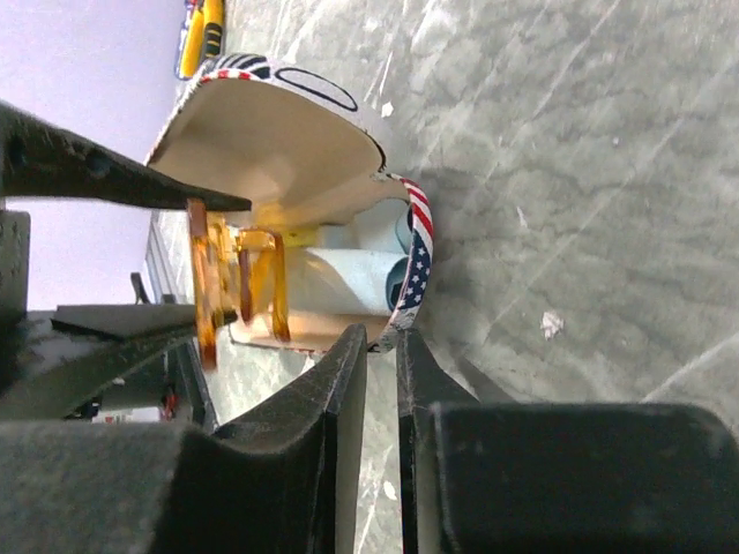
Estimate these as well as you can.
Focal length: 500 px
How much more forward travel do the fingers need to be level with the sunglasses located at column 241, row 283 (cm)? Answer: For the fingertips to be even with the sunglasses located at column 241, row 283, the arm must advance 3.8 centimeters.
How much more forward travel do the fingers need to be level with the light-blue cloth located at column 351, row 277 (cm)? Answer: For the fingertips to be even with the light-blue cloth located at column 351, row 277, the arm must advance 3.2 centimeters.
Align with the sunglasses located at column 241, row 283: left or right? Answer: In the photo, the sunglasses located at column 241, row 283 is found to the left of the gripper.
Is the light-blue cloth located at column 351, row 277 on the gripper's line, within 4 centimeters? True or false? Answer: True.
